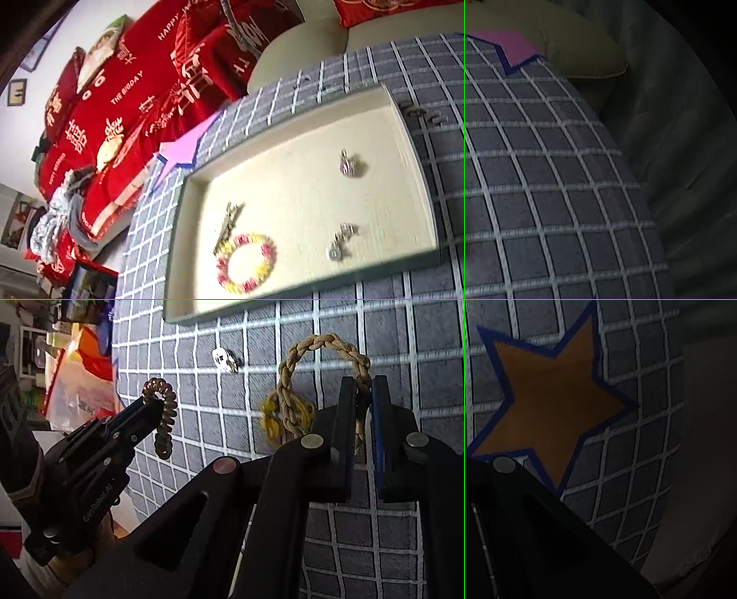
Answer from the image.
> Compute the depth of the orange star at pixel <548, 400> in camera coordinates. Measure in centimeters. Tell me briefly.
Looks like 16.9 centimeters.
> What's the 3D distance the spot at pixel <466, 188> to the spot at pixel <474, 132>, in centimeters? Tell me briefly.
7.5 centimeters
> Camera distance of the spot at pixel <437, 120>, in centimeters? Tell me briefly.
Roughly 23.5 centimeters.
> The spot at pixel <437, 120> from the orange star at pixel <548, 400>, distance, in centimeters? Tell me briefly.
About 27.8 centimeters.
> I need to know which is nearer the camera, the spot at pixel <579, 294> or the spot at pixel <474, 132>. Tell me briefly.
The spot at pixel <579, 294>.
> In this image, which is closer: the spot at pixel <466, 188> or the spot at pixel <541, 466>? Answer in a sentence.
The spot at pixel <541, 466> is nearer.
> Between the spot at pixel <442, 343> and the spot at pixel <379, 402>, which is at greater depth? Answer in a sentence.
That's the spot at pixel <442, 343>.
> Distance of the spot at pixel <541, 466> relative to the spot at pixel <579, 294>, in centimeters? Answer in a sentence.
It's about 13.6 centimeters.
